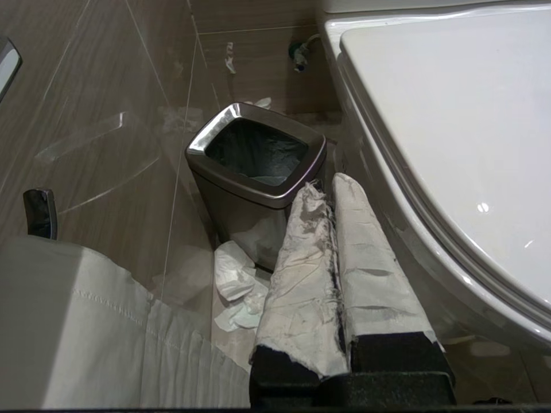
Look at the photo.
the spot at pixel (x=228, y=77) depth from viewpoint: 98.2cm.
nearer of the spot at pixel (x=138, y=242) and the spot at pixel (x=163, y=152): The spot at pixel (x=138, y=242).
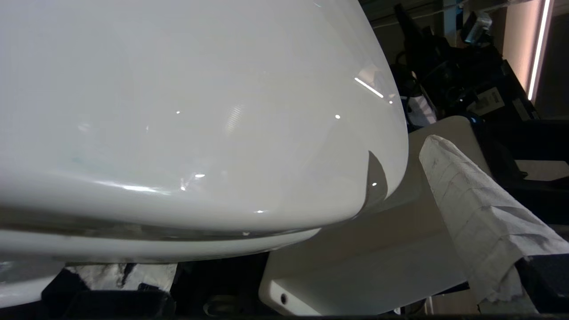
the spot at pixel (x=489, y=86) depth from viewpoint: 46.8cm.
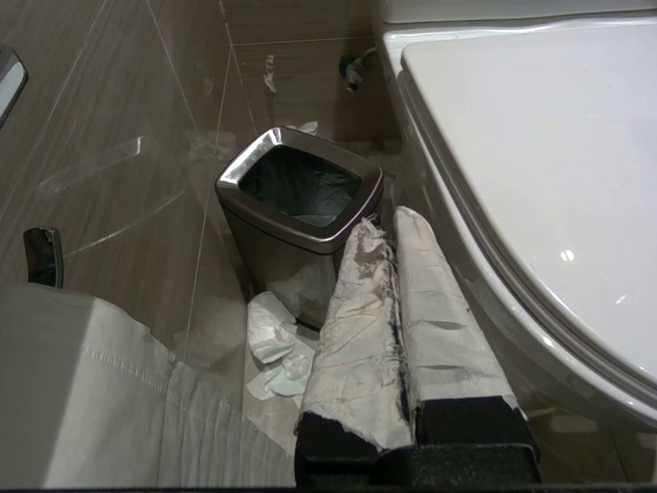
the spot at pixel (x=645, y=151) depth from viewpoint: 42.2cm.
